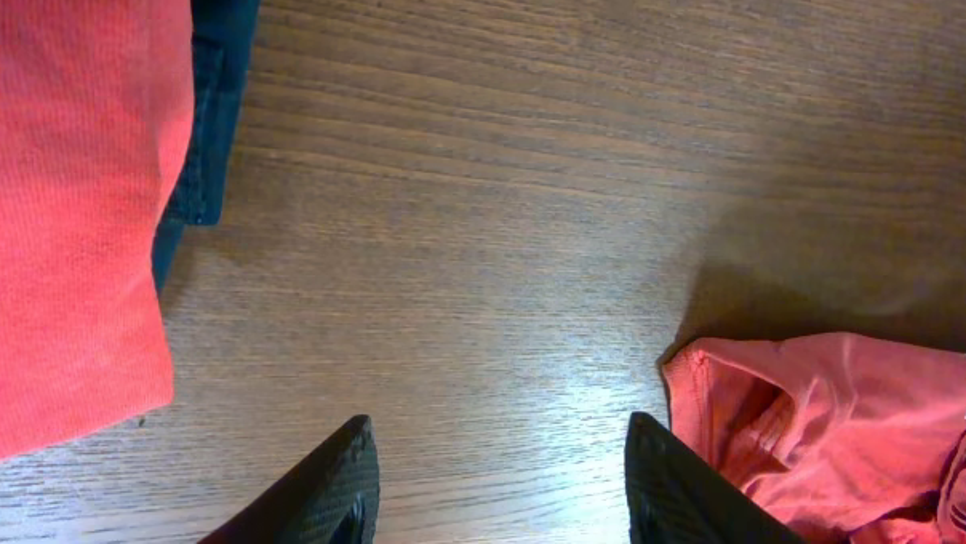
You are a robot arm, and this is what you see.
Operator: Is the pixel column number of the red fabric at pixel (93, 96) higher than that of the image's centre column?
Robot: No.
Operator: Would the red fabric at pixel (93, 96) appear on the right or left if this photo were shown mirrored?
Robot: Right.
